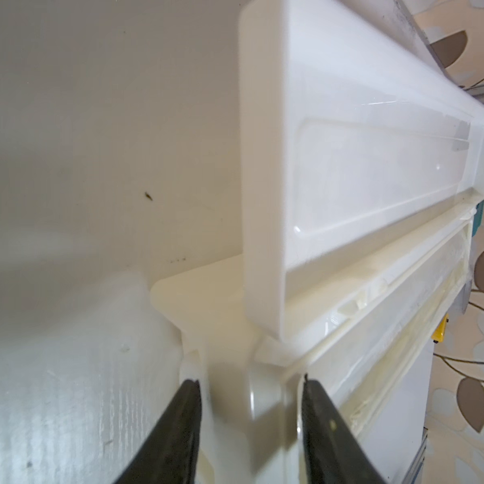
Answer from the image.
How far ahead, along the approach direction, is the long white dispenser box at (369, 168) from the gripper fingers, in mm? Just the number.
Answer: 44
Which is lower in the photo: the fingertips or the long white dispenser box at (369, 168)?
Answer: the fingertips
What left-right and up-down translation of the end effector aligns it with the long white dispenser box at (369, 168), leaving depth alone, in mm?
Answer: 45 to the right, 64 up
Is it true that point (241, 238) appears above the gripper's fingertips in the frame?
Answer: yes
